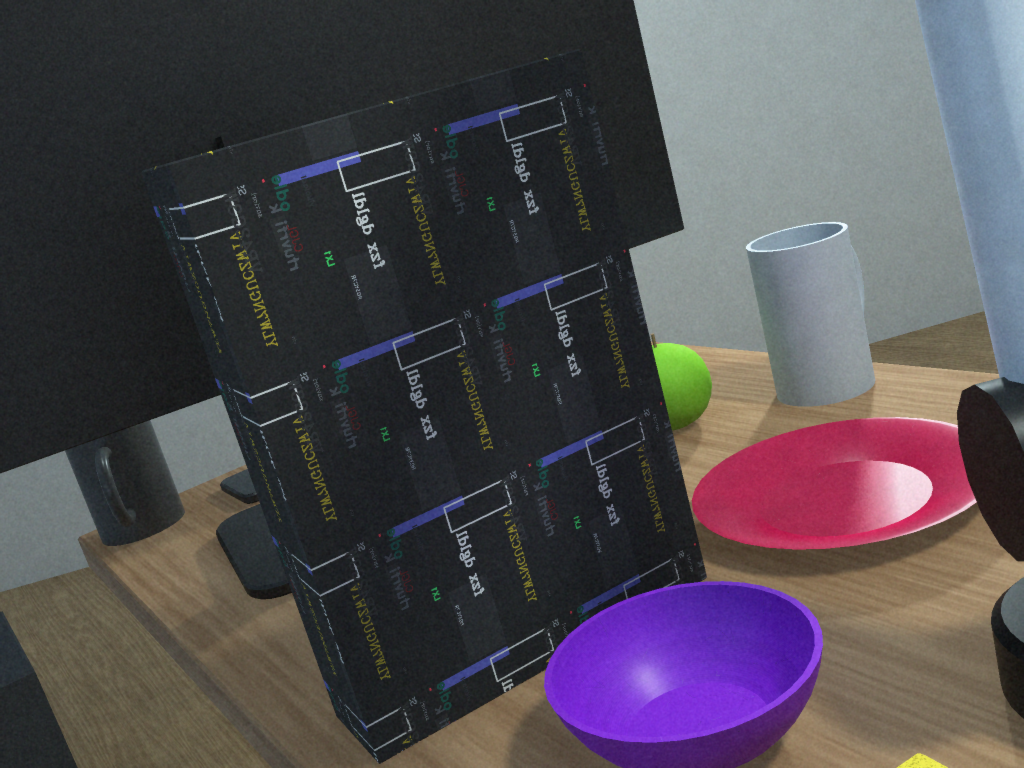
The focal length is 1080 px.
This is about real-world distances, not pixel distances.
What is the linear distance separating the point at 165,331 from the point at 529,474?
32.0 cm

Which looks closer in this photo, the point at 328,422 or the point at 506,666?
the point at 328,422

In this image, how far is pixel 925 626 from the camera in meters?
0.470

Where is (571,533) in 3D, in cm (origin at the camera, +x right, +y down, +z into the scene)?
(2.8, 7.1, 51.5)

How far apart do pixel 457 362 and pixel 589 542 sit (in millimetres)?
115

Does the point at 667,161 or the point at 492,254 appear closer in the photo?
the point at 492,254

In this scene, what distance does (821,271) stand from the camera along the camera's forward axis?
71.9cm

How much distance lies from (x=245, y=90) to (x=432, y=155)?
29.6 centimetres

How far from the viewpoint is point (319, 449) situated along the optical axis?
448 millimetres

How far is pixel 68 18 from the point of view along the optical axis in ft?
2.145

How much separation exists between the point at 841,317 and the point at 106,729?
1966 millimetres

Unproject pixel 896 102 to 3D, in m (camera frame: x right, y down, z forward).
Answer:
(1.088, -0.796, 3.049)

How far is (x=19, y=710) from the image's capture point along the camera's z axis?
5.310 ft

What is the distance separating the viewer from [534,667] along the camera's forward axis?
0.514 meters

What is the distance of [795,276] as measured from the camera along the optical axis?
2.370 ft

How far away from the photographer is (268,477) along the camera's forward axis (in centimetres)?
45.8

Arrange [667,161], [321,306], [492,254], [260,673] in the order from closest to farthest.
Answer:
[321,306] < [492,254] < [260,673] < [667,161]
